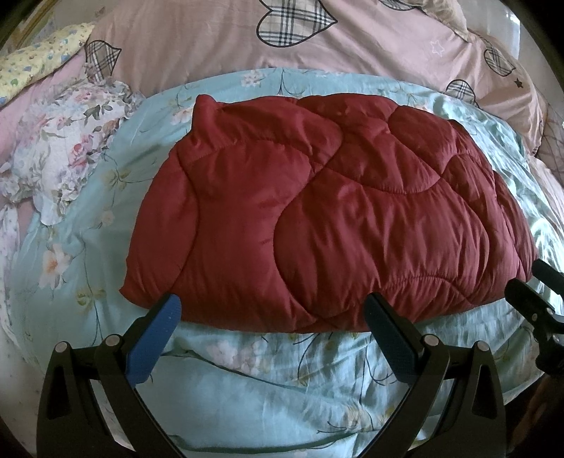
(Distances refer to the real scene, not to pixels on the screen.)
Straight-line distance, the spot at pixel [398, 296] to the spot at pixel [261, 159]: 16cm.
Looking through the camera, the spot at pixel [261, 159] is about 19cm away.
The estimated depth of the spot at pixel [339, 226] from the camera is 15cm.
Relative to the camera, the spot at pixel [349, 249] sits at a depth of 14cm.
